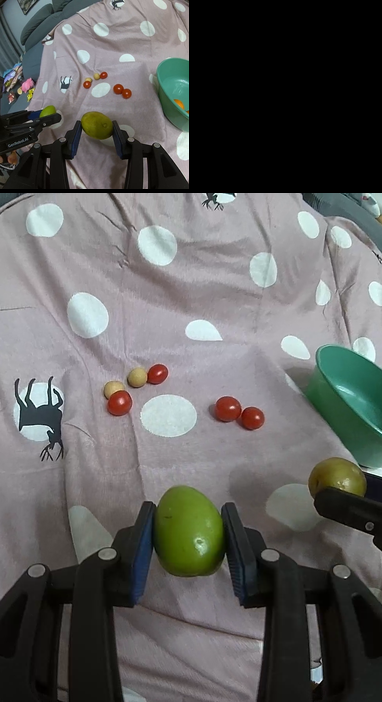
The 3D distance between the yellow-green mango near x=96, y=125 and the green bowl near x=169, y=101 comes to 0.126 m.
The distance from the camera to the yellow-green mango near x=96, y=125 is 0.100 m.
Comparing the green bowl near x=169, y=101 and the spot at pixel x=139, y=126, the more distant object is the spot at pixel x=139, y=126.
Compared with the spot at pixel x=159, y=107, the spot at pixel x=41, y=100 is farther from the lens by 0.279 m.
